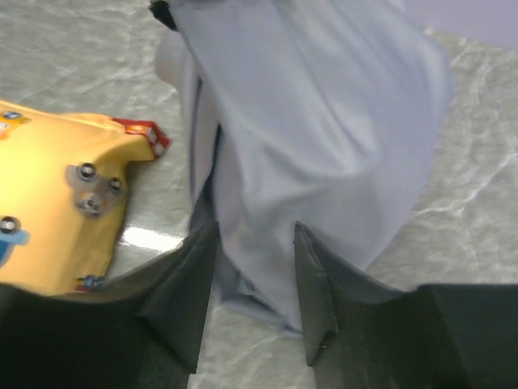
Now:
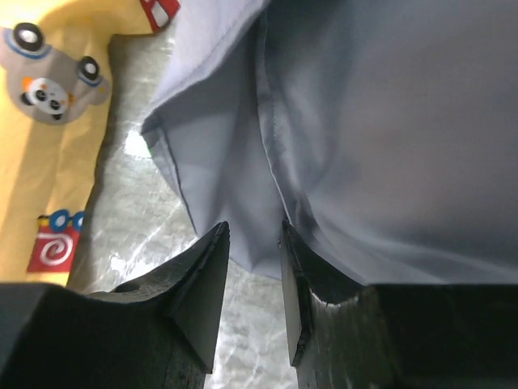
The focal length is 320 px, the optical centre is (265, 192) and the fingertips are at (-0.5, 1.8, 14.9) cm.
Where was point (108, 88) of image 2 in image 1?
[125, 194]
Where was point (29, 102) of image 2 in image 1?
[83, 207]
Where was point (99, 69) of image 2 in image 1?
[121, 184]
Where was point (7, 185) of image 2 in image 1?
[65, 258]
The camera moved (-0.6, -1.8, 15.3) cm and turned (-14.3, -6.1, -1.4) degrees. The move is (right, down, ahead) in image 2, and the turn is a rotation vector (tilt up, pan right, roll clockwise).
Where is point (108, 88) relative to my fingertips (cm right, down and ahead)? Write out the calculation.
Match in image 1: (125, 194)
Lens distortion: small
Without the rotation = (125, 194) rotated by (14.3, 6.1, 1.4) degrees = (161, 111)
Parallax in x = 161 − 108 = 53 px
Pixels from centre = 161 − 265 = -104 px
Depth = (focal length × move right − pixels from centre × move ahead) ÷ parallax = (320 × (-0.6) − (-104) × 15.3) ÷ 53 = (-192 − (-1591.2)) ÷ 53 = 1399.2 ÷ 53 = 26.4 cm
Right of the camera ≈ -13.1 cm
Down from the camera ≈ -8.7 cm
From the fingertips = (right, down, depth) − fingertips = (-13.1, -8.7, 26.4) − (-0.5, 1.8, 14.9) = (-12.6, -10.5, 11.5) cm
Would closing now pinch that exact spot? no
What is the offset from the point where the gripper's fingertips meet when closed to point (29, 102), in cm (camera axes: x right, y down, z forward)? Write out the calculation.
Match in image 1: (83, 207)
Lens distortion: small
Without the rotation = (83, 207) rotated by (14.3, 6.1, 1.4) degrees = (123, 124)
Parallax in x = 123 − 29 = 94 px
Pixels from centre = 123 − 265 = -142 px
Depth = (focal length × move right − pixels from centre × move ahead) ÷ parallax = (320 × (-0.6) − (-142) × 15.3) ÷ 94 = (-192 − (-2172.6)) ÷ 94 = 1980.6 ÷ 94 = 21.1 cm
Right of the camera ≈ -15.8 cm
Down from the camera ≈ -6.1 cm
From the fingertips = (right, down, depth) − fingertips = (-15.8, -6.1, 21.1) − (-0.5, 1.8, 14.9) = (-15.3, -7.9, 6.2) cm
Would closing now pinch that exact spot? no
